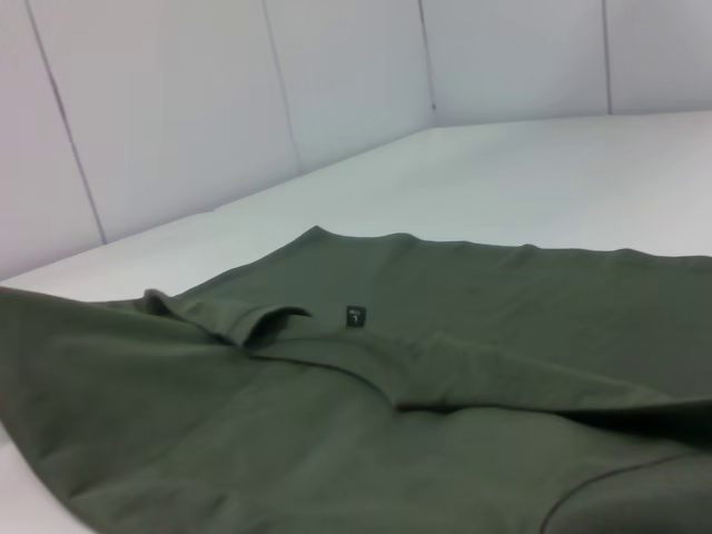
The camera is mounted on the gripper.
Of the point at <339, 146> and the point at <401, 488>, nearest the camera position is the point at <401, 488>.
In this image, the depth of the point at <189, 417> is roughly four hundred twenty-five millimetres.
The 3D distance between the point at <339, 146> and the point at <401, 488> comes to one thousand one millimetres.
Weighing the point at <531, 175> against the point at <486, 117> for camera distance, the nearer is the point at <531, 175>.
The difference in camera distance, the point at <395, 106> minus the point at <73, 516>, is one thousand millimetres.
